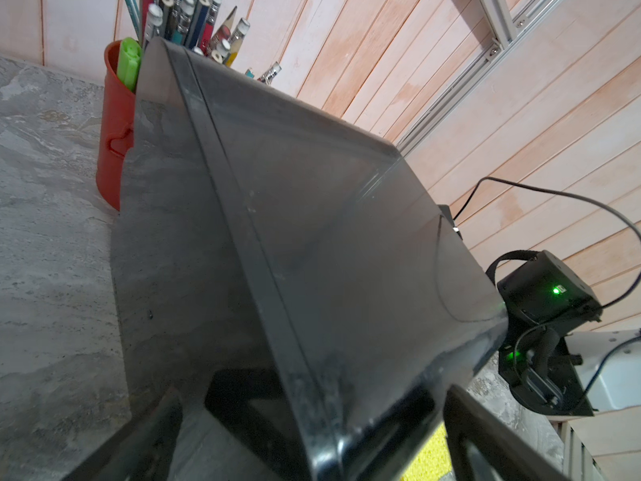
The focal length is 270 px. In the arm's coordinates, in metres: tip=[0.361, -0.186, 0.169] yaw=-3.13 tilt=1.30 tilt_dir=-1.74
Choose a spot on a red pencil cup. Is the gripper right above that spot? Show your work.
Red pencil cup: at (115, 139)
Where the gripper would land: (311, 398)
Error right in the image ≈ -0.130 m
Error up in the image ≈ 0.168 m
Image right, in the arm's axes = (cos(yaw), sin(yaw)) = (cos(-3.13), sin(-3.13)) = (-1.000, -0.012)
Image up, in the arm's axes = (-sin(yaw), cos(yaw)) = (0.012, -1.000)
Move = error right * image right + error up * image up = -0.130 * (-1.000, -0.012) + 0.168 * (0.012, -1.000) = (0.132, -0.166) m
New position = tip + move = (0.361, -0.186) + (0.132, -0.166) = (0.493, -0.352) m
Length of the move = sqrt(0.132^2 + (-0.166)^2) = 0.212 m
Lined up (within 0.02 m)? 0.212 >= 0.02, so no
